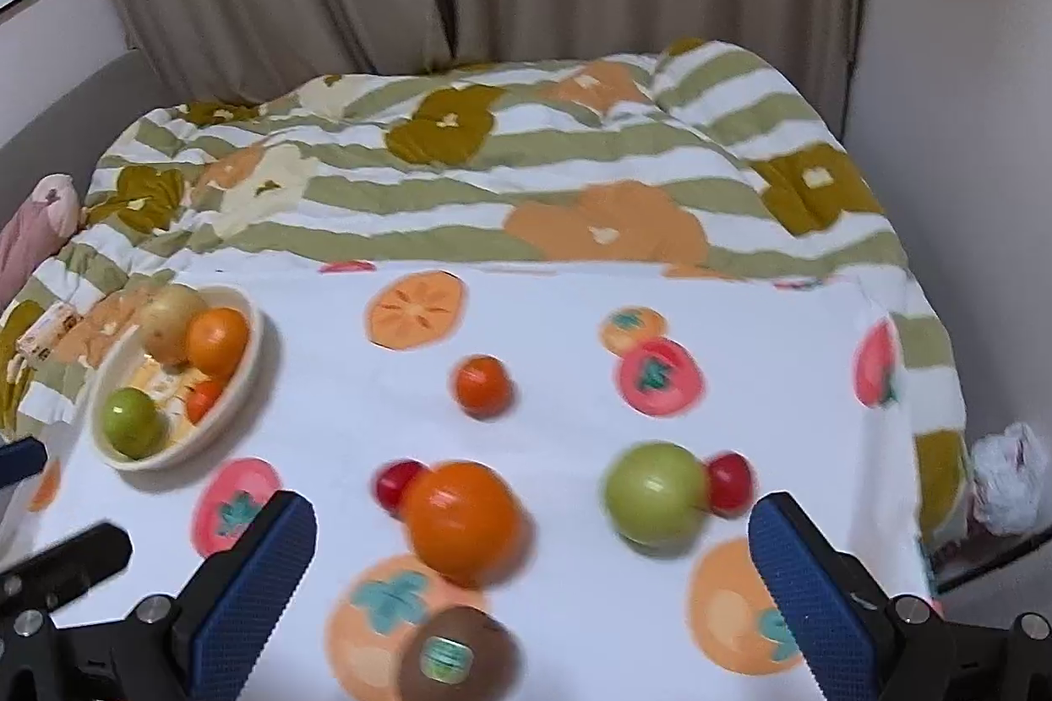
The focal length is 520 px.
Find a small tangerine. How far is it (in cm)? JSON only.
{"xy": [482, 382], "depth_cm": 31.7}
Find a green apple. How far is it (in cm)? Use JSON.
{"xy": [653, 491], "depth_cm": 23.7}
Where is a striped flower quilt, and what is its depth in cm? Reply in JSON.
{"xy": [491, 169], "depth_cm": 84.5}
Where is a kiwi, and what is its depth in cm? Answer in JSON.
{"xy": [455, 665], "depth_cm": 20.1}
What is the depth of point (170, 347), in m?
0.365
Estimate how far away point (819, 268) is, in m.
0.585
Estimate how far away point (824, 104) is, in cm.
108.1
